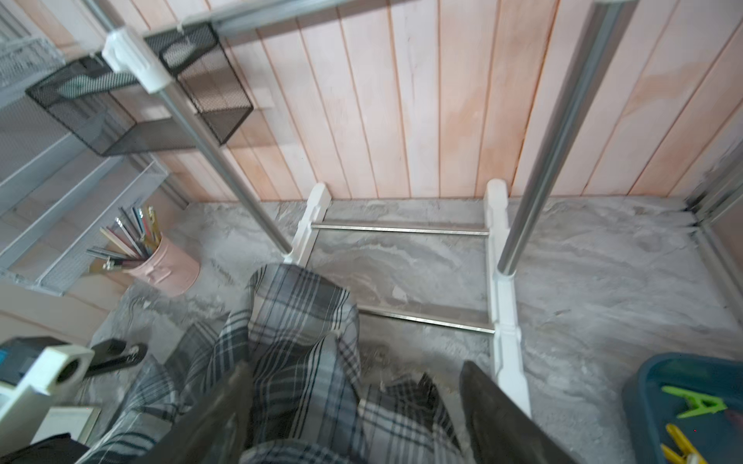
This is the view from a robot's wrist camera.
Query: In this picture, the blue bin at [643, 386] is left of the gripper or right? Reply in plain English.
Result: To center on the blue bin at [643, 386], the arm must translate right.
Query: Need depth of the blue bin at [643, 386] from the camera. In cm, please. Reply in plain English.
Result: Measured from the camera, the blue bin at [643, 386] is 26.9 centimetres away.
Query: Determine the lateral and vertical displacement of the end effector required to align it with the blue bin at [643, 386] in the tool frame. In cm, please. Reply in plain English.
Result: The in-plane displacement from the gripper axis to the blue bin at [643, 386] amounts to 29.6 centimetres right and 16.8 centimetres down.
